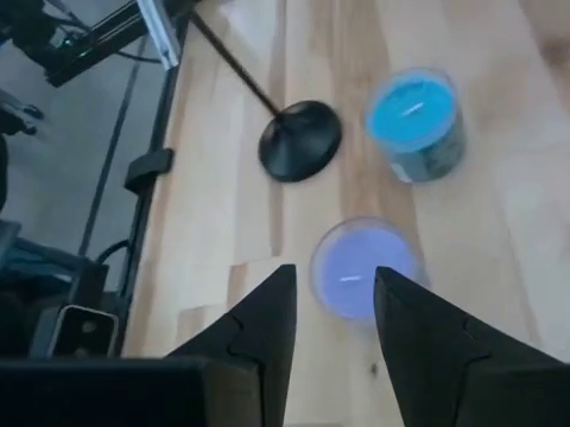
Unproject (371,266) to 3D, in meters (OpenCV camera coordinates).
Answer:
(0.041, 0.025, 0.183)

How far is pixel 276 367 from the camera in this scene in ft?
0.238

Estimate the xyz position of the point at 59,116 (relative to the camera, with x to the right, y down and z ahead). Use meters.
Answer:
(-1.373, -0.591, 2.408)

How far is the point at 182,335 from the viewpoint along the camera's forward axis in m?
0.270

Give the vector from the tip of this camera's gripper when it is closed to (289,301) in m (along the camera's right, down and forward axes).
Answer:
(-0.014, 0.000, -0.025)

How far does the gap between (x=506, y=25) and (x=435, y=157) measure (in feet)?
0.378

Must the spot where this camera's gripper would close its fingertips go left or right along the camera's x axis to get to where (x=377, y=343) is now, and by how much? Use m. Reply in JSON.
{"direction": "right", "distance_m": 0.033}

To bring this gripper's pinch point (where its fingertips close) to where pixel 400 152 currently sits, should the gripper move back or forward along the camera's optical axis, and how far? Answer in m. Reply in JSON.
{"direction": "forward", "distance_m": 0.093}

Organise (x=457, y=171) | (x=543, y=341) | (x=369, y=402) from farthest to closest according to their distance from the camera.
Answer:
1. (x=457, y=171)
2. (x=369, y=402)
3. (x=543, y=341)

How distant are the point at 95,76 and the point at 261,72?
8.052ft

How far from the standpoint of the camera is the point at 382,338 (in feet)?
0.304

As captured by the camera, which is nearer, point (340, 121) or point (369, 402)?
point (369, 402)

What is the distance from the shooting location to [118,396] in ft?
0.118

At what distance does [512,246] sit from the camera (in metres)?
0.185

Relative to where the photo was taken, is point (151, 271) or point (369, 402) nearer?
point (369, 402)

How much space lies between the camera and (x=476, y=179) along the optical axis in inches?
8.19

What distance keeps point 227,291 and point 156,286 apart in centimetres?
7.3

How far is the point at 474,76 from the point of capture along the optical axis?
0.236m

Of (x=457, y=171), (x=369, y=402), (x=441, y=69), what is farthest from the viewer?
(x=441, y=69)

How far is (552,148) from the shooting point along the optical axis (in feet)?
0.637

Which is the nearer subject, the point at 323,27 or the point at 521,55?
the point at 521,55

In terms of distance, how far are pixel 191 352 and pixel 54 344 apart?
25.2cm

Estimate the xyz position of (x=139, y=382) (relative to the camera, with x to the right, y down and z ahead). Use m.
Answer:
(-0.013, 0.015, 0.035)

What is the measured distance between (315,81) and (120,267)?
225mm

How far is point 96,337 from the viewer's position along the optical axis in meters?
0.279

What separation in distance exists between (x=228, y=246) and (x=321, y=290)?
0.361 feet

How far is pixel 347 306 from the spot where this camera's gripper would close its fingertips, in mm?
79
